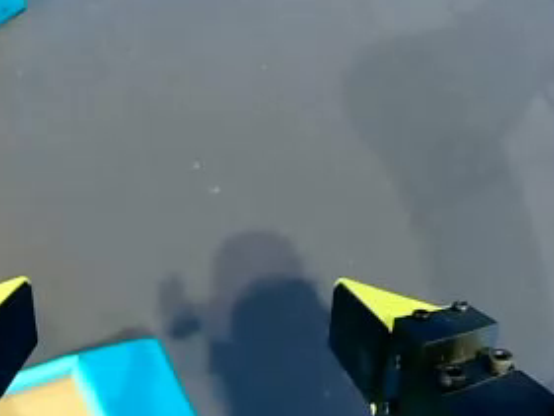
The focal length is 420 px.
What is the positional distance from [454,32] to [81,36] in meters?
0.41

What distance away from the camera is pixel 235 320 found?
0.33 metres

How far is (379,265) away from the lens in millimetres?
342

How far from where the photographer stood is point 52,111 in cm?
36.8

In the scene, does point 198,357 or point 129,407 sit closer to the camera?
point 129,407

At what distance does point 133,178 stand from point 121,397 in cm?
20.4

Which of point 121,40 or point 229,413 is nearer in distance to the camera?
point 229,413

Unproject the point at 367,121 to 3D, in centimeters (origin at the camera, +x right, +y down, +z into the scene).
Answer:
(8.4, -7.5, 36.9)

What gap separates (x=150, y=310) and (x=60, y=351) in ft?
0.31

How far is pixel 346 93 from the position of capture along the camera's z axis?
1.228ft

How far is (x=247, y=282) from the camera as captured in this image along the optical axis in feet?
1.11

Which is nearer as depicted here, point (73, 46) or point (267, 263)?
point (267, 263)

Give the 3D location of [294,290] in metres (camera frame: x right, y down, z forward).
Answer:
(0.016, 0.068, 0.337)

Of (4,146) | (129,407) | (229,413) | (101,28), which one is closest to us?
(129,407)

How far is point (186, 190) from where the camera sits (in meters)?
0.35

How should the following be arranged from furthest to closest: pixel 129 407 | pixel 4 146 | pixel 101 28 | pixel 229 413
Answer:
1. pixel 101 28
2. pixel 4 146
3. pixel 229 413
4. pixel 129 407

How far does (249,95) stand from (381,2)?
181 millimetres

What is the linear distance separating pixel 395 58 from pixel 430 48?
44mm

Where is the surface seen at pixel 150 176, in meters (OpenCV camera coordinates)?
(-0.111, -0.027, 0.356)

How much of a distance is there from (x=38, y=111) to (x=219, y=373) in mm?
310

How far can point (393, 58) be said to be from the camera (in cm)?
38.3

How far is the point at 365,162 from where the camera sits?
361 millimetres

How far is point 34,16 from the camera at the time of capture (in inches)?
15.57
